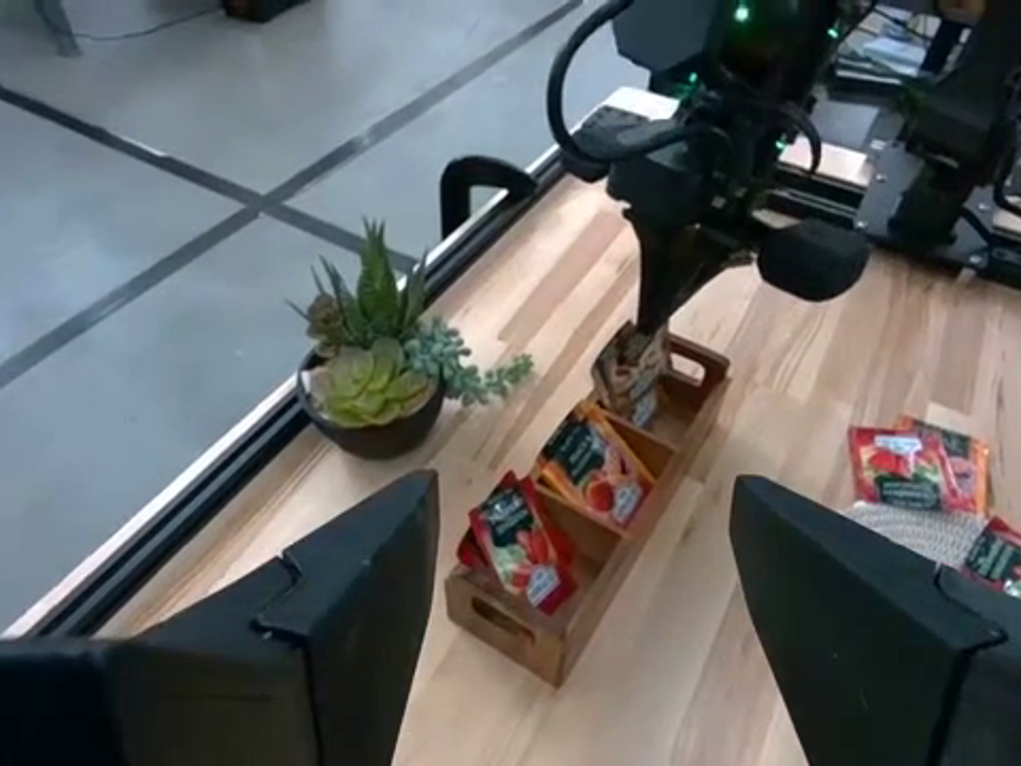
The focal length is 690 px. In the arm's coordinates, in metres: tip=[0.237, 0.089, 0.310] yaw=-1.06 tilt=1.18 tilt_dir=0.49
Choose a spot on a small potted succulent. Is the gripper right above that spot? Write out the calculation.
Small potted succulent: pixel (373, 367)
Going straight down, the gripper lands: below the picture
Offset right in the picture ≈ -0.106 m
Offset up in the picture ≈ 0.267 m
Picture right, in the arm's axes = (cos(yaw), sin(yaw)) = (cos(-1.06), sin(-1.06)) = (0.489, -0.872)
Picture up, in the arm's axes = (-sin(yaw), cos(yaw)) = (0.872, 0.489)
Move = offset right * picture right + offset up * picture up = -0.106 * (0.489, -0.872) + 0.267 * (0.872, 0.489) = (0.181, 0.223) m
Target = tip + move = (0.237, 0.089) + (0.181, 0.223) = (0.418, 0.312) m
Distance to move = sqrt(0.181^2 + 0.223^2) = 0.287 m
Lined up (within 0.02 m)? 0.287 >= 0.02, so no
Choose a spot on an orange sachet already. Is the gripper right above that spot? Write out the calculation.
Orange sachet already: pixel (594, 467)
Going straight down, the gripper lands: below the picture
Offset right in the picture ≈ 0.038 m
Offset up in the picture ≈ 0.226 m
Picture right, in the arm's axes = (cos(yaw), sin(yaw)) = (cos(-1.06), sin(-1.06)) = (0.489, -0.872)
Picture up, in the arm's axes = (-sin(yaw), cos(yaw)) = (0.872, 0.489)
Move = offset right * picture right + offset up * picture up = 0.038 * (0.489, -0.872) + 0.226 * (0.872, 0.489) = (0.216, 0.077) m
Target = tip + move = (0.237, 0.089) + (0.216, 0.077) = (0.453, 0.166) m
Distance to move = sqrt(0.216^2 + 0.077^2) = 0.229 m
Lined up (within 0.02 m)? 0.229 >= 0.02, so no
